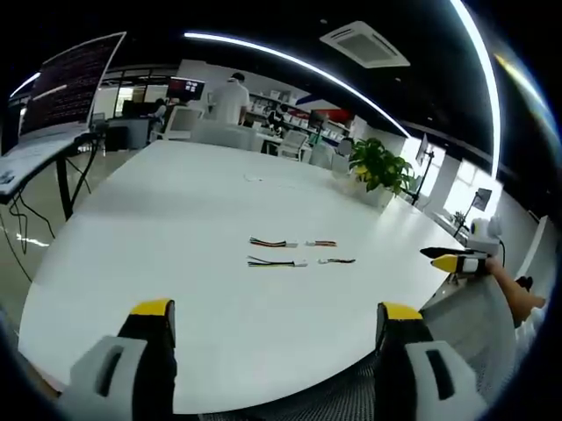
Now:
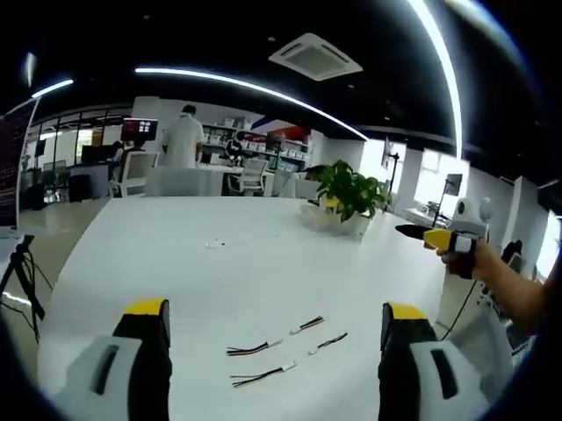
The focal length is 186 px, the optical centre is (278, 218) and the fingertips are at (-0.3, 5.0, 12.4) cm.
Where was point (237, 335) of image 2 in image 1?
[261, 232]
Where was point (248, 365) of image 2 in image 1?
[265, 253]
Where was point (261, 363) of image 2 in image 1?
[276, 255]
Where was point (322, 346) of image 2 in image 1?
[332, 260]
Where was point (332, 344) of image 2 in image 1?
[340, 263]
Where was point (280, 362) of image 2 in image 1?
[293, 259]
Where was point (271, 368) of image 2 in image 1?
[284, 261]
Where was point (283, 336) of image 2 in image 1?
[300, 243]
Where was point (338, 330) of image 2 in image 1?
[347, 256]
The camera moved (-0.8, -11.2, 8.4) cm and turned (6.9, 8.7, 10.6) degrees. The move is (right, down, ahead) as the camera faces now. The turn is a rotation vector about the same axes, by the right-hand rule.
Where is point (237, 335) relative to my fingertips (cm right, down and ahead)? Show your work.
Match in image 1: (261, 232)
Lens distortion: too large to triangulate
Estimated depth ≈ 25.8 cm
Right of the camera ≈ -6.9 cm
Down from the camera ≈ 19.5 cm
From the fingertips = (right, down, depth) - fingertips = (-6.9, 19.5, 25.8) - (-0.3, 5.0, 12.4) = (-6.6, 14.5, 13.4) cm
Would closing now pinch that exact spot? no
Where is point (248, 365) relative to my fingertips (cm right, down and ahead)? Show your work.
Match in image 1: (265, 253)
Lens distortion: too large to triangulate
Estimated depth ≈ 20.7 cm
Right of the camera ≈ -4.4 cm
Down from the camera ≈ 21.7 cm
From the fingertips = (right, down, depth) - fingertips = (-4.4, 21.7, 20.7) - (-0.3, 5.0, 12.4) = (-4.1, 16.7, 8.3) cm
Would closing now pinch that exact spot? no
